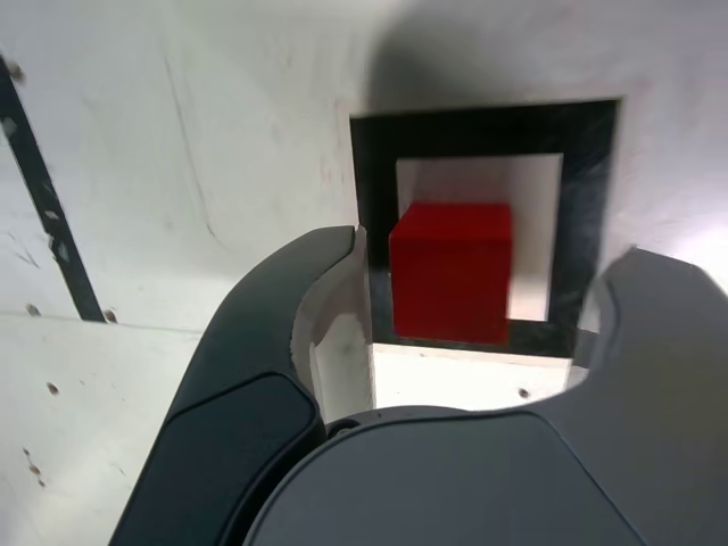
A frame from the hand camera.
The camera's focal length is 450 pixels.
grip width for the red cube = 0.038 m
